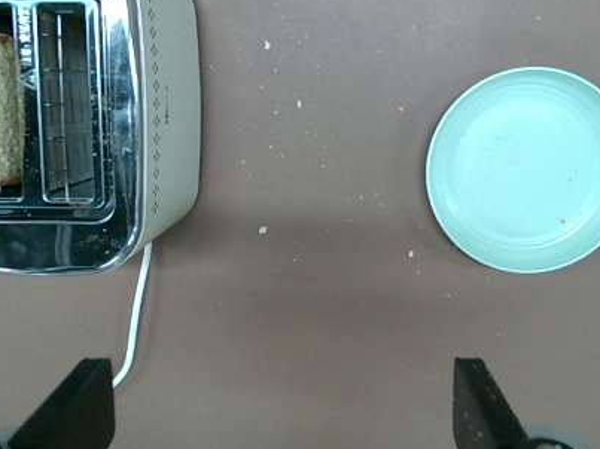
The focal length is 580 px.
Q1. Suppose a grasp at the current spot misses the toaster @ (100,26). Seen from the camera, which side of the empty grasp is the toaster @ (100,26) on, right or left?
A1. left

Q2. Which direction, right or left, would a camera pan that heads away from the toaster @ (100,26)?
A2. right

